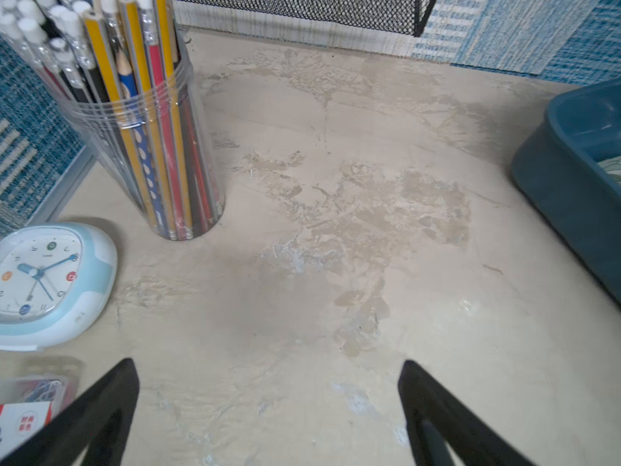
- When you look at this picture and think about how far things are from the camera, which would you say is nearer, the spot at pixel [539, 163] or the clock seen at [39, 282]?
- The clock seen at [39, 282]
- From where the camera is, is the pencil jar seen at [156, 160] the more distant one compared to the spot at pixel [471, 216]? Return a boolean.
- False
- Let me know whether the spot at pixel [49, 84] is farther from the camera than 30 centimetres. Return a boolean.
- False
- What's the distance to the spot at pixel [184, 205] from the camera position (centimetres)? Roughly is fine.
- Around 20 centimetres
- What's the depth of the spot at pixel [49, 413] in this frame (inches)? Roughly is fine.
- Around 6 inches
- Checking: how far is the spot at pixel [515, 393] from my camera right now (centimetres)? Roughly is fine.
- Around 23 centimetres
